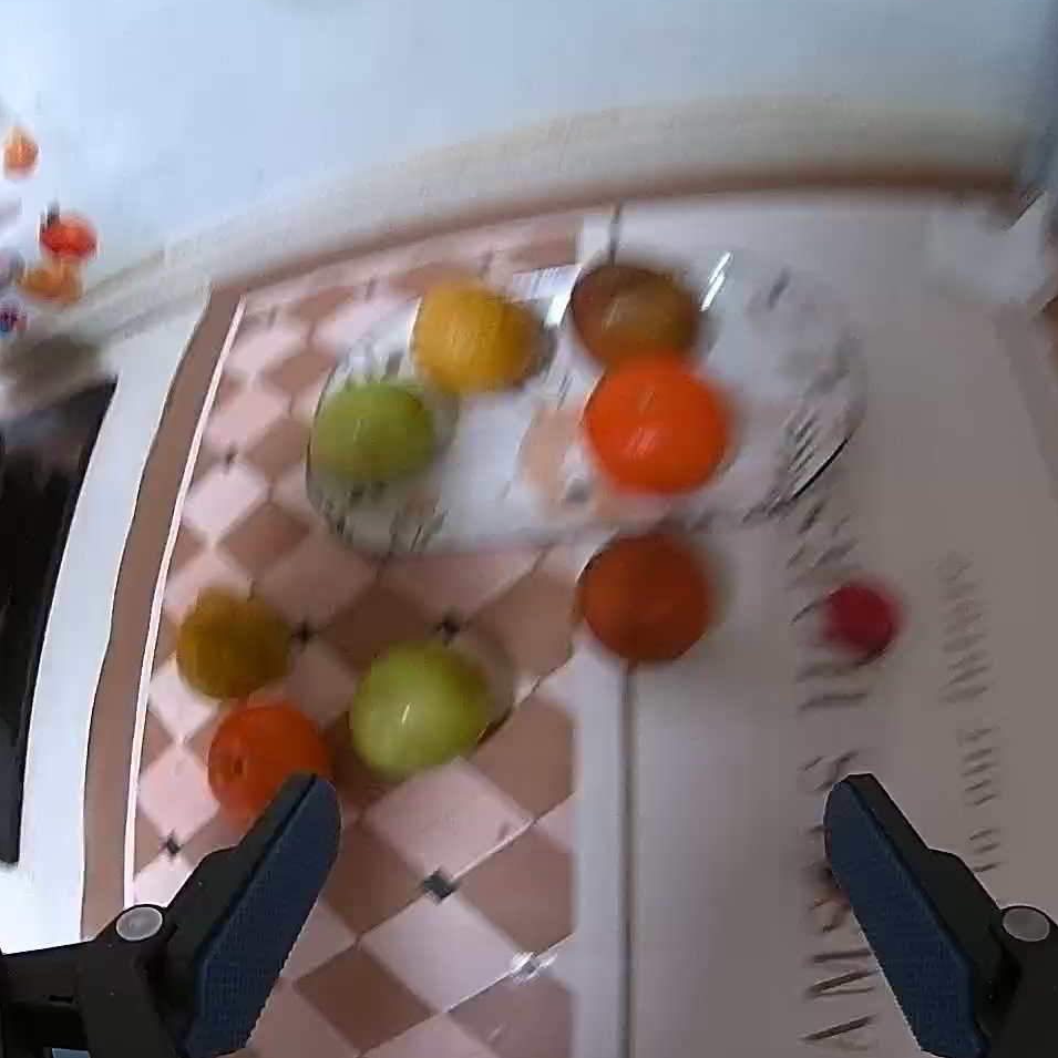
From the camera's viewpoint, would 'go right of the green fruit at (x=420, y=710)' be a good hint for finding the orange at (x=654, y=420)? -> yes
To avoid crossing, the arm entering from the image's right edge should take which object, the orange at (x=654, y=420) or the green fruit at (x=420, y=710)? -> the orange
